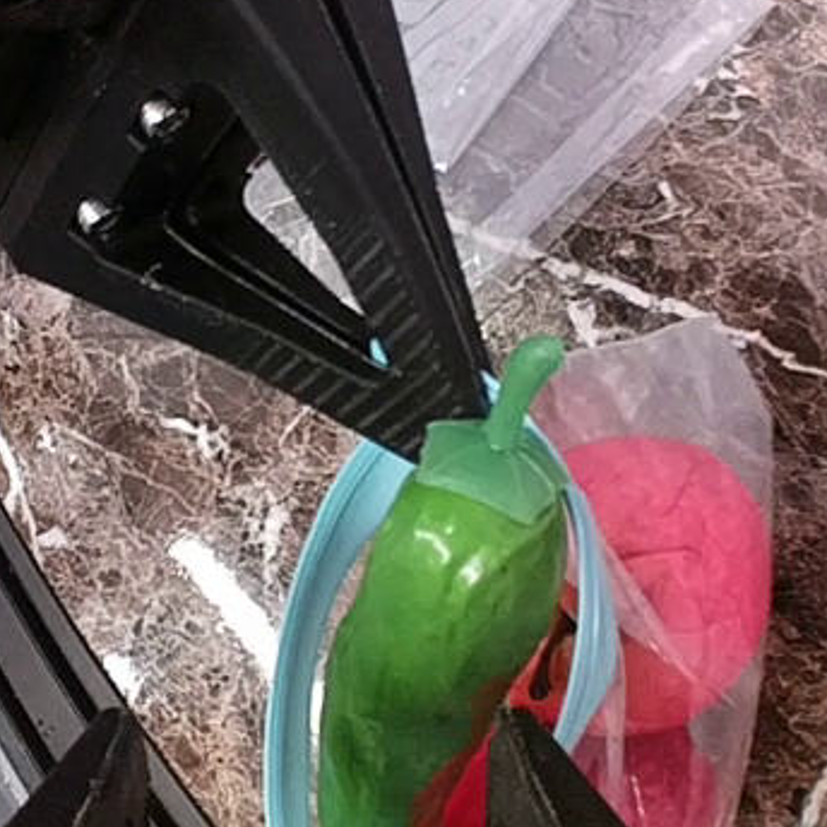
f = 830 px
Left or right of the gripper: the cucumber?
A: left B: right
B
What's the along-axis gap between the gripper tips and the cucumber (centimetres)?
1.0 cm
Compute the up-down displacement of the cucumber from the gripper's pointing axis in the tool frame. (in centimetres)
0.9 cm up
